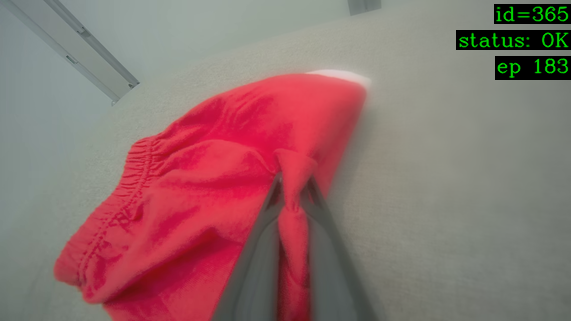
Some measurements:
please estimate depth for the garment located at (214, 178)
11.3 cm.

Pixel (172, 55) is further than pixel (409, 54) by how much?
63.9 cm.

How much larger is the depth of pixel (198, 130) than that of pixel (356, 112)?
2.3 cm.

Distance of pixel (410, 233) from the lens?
10.1 cm.

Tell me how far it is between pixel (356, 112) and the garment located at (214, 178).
8.1 cm.

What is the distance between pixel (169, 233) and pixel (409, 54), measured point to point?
20.6 cm.

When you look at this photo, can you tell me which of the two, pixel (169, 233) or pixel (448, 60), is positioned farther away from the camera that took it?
Pixel (448, 60).

